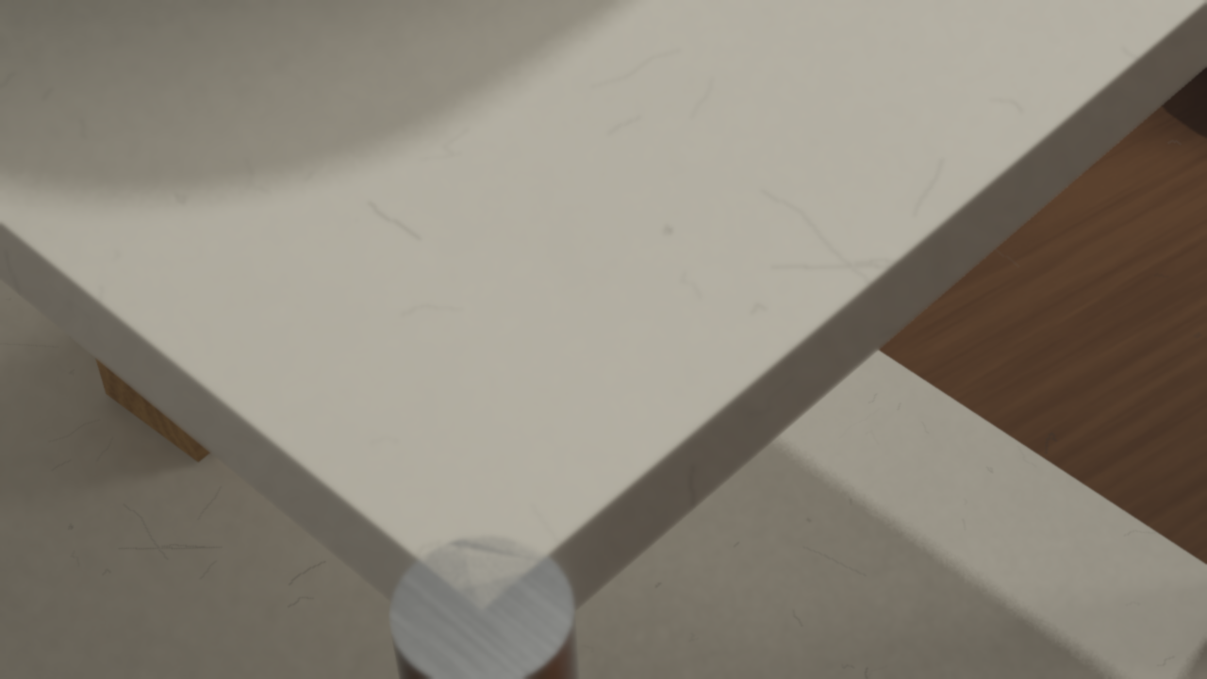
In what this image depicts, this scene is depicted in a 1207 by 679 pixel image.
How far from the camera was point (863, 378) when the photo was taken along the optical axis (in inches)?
20.19

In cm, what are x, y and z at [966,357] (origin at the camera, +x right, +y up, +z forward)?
(8.2, -0.4, 53.2)

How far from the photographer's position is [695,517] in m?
0.489

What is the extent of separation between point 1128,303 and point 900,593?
0.108m

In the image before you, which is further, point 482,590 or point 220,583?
point 220,583

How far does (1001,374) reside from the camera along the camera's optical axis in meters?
0.529

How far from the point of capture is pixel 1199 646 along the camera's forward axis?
464 mm

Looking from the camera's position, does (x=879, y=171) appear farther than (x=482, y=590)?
Yes

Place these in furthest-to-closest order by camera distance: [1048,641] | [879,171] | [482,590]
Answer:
1. [1048,641]
2. [879,171]
3. [482,590]

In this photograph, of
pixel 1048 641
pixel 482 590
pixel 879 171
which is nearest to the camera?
pixel 482 590

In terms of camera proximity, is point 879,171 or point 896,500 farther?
point 896,500

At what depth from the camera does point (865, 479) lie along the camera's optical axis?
0.494 metres

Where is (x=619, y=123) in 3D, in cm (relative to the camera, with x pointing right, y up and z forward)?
(0.2, 2.4, 26.6)

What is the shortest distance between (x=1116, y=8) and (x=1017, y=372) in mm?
259

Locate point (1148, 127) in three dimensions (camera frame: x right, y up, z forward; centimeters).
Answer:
(13.4, 5.2, 58.0)

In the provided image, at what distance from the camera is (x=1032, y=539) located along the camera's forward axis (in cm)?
48.3

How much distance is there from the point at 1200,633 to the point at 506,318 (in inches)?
10.29

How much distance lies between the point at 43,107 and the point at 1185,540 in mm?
301

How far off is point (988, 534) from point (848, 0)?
8.91 inches

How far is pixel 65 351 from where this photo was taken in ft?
1.725

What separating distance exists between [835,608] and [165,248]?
0.246 metres

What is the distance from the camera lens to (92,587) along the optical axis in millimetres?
482

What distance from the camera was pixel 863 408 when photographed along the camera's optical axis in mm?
507
